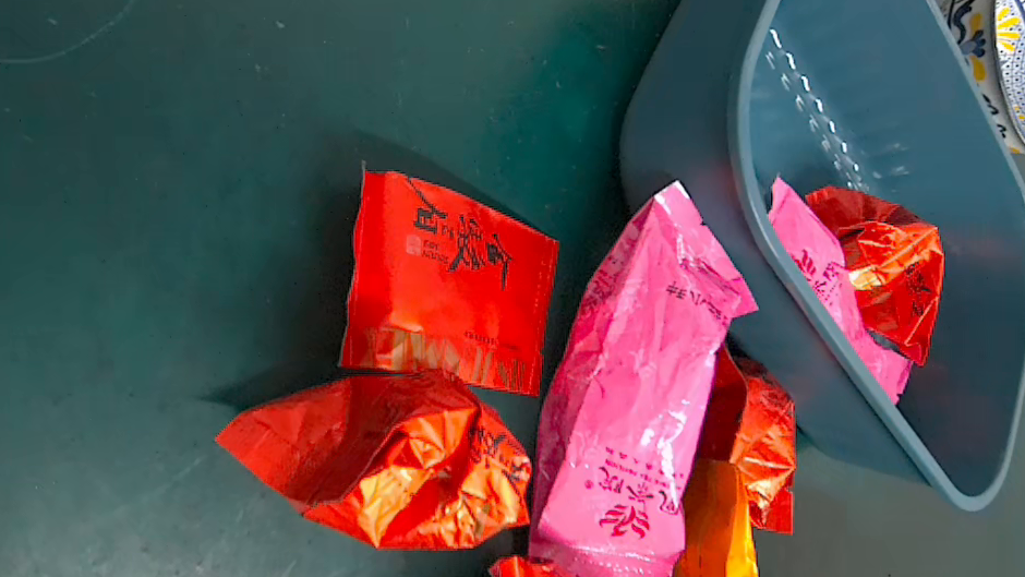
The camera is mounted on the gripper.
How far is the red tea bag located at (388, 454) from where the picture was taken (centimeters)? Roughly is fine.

It's roughly 18 cm from the lens.

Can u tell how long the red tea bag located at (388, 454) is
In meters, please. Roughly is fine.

0.08 m.

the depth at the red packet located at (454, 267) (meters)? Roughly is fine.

About 0.23 m.

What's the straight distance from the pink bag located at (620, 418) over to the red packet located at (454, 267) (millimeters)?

Roughly 71 mm in a straight line.

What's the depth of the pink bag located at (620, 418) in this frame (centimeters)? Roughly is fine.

Roughly 23 cm from the viewpoint.

